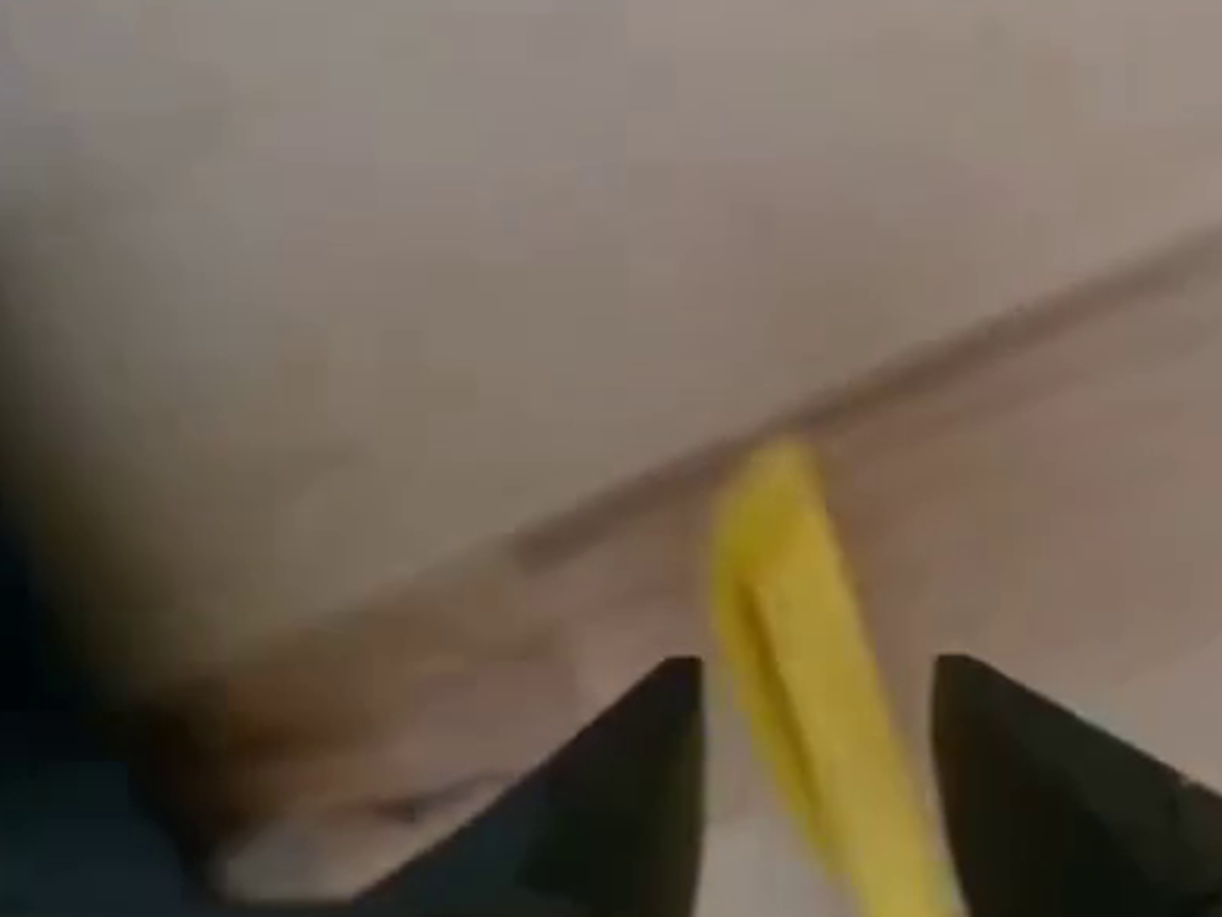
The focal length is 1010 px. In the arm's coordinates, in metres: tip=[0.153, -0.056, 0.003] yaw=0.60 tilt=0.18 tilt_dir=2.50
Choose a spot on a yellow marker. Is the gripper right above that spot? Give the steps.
Yellow marker: at (827, 781)
Spot straight below the gripper: (825, 670)
Error right in the image ~ 0.000 m
Error up in the image ~ -0.014 m
Image right, in the arm's axes = (cos(yaw), sin(yaw)) = (cos(0.60), sin(0.60)) = (0.825, 0.565)
Image up, in the arm's axes = (-sin(yaw), cos(yaw)) = (-0.565, 0.825)
Move = error right * image right + error up * image up = 0.000 * (0.825, 0.565) + (-0.014) * (-0.565, 0.825) = (0.008, -0.012) m
Goal = tip + move = (0.153, -0.056) + (0.008, -0.012) = (0.161, -0.068) m
Length of the move = sqrt(0.008**2 + (-0.012)**2) = 0.014 m
Lined up (within 0.02 m)? 0.014 < 0.02, so yes
